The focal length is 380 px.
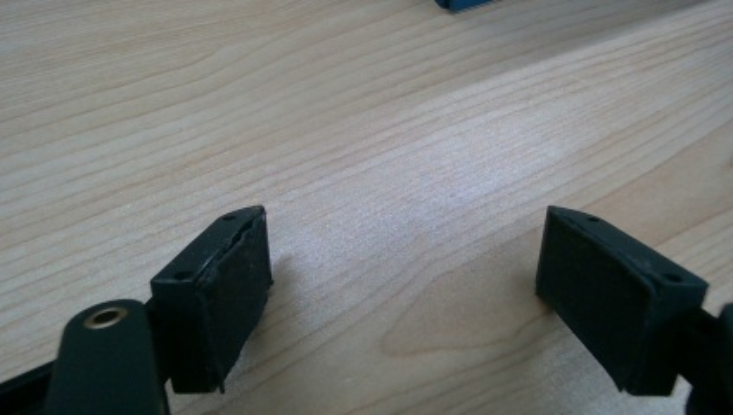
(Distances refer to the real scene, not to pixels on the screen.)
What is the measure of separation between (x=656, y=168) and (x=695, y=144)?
20 mm

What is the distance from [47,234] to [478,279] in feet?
0.413

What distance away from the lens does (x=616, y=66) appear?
14.5 centimetres

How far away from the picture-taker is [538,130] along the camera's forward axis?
12.9cm

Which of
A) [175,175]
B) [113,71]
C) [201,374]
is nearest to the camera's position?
[201,374]

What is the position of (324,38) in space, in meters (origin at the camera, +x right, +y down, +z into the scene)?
(-0.017, -0.069, 0.153)

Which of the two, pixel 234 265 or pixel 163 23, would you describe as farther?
pixel 163 23

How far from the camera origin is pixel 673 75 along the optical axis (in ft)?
0.469

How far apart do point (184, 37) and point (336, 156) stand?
90 millimetres

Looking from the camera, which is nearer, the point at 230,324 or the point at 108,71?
the point at 230,324

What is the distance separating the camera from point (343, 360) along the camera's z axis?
9.3 centimetres

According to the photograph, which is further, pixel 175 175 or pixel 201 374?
pixel 175 175

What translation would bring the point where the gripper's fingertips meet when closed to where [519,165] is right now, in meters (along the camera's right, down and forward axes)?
(0.040, -0.020, 0.009)

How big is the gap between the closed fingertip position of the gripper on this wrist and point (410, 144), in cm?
3.1

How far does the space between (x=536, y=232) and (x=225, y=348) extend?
89 mm

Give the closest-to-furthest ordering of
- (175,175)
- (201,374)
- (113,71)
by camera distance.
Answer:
(201,374)
(175,175)
(113,71)

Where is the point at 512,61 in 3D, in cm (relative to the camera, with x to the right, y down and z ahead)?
(5.8, -5.7, 14.6)

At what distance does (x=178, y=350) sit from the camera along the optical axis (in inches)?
2.38

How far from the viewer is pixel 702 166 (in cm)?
12.2

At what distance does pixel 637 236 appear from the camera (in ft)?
0.359

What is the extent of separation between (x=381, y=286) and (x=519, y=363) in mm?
39

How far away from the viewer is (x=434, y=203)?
0.115 m

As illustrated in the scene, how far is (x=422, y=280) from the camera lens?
10.3 cm

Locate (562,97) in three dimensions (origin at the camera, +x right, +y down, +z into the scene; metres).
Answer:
(0.073, -0.040, 0.137)

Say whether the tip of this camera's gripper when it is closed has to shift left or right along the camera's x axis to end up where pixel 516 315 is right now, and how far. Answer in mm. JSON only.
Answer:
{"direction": "right", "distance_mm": 29}

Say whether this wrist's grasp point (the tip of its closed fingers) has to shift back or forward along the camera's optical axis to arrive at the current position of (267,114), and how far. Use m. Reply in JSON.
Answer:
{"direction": "forward", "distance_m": 0.020}

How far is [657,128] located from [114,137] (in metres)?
0.189
